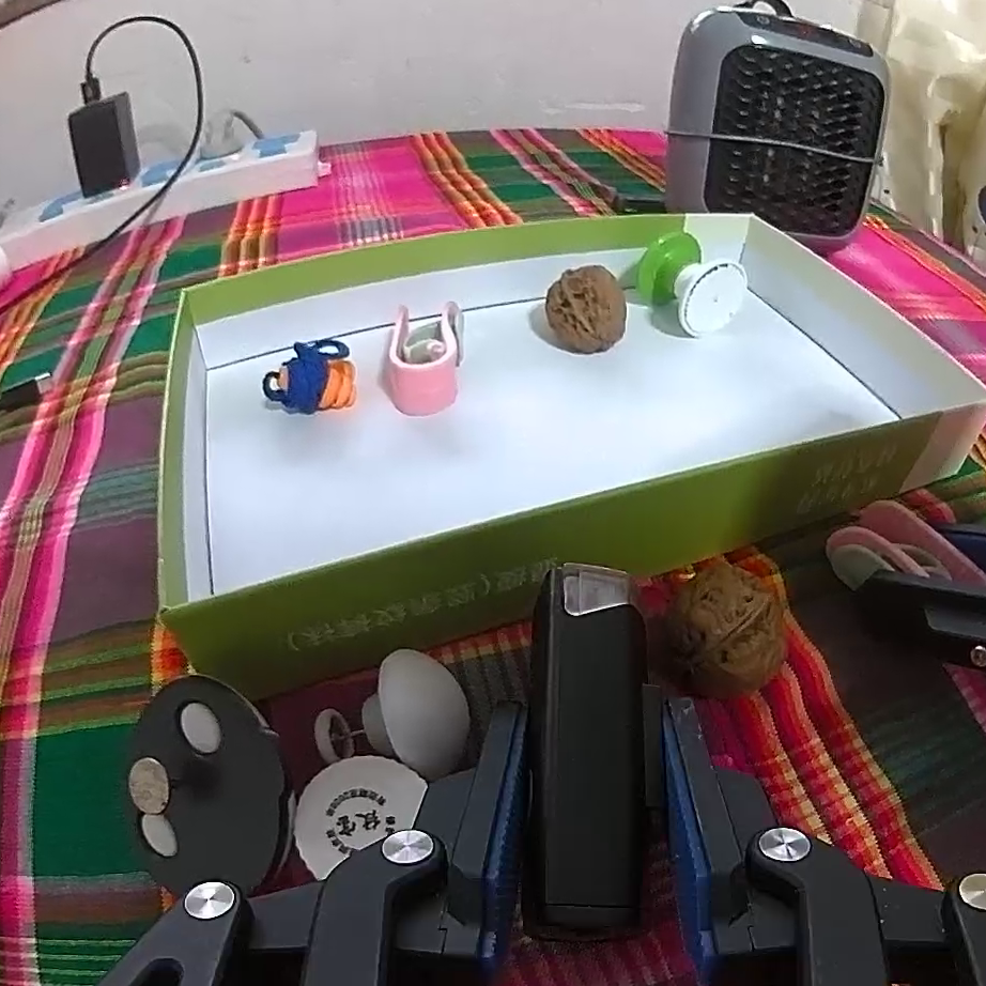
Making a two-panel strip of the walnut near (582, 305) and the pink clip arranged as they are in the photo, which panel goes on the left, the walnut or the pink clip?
the pink clip

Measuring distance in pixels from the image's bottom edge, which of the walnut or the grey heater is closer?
the walnut

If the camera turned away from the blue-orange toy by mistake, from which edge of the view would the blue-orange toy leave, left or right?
left

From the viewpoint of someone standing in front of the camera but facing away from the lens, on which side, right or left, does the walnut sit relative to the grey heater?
left

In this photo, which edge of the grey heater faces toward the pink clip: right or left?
left

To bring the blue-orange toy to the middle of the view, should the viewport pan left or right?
left

